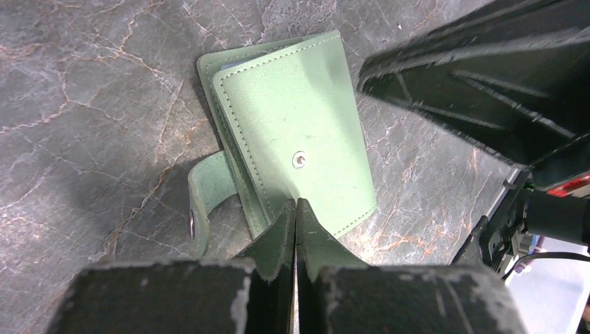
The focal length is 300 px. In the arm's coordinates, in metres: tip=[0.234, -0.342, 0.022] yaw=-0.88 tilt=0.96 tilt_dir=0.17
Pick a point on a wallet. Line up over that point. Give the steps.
Wallet: at (277, 85)
Going straight down, the gripper lands at: (280, 200)
Gap right in the picture ≈ -0.013 m
Gap up in the picture ≈ 0.057 m
Picture right, in the arm's axes = (cos(yaw), sin(yaw)) = (cos(-0.88), sin(-0.88)) = (0.637, -0.771)
Picture up, in the arm's axes = (-sin(yaw), cos(yaw)) = (0.771, 0.637)
Move = gap right × picture right + gap up × picture up = -0.013 × (0.637, -0.771) + 0.057 × (0.771, 0.637) = (0.036, 0.046) m
Target = tip + move = (0.234, -0.342) + (0.036, 0.046) = (0.270, -0.296) m
Distance to move = √(0.036² + 0.046²) = 0.058 m
Lined up before moving (within 0.02 m)? 0.058 ≥ 0.02, so no
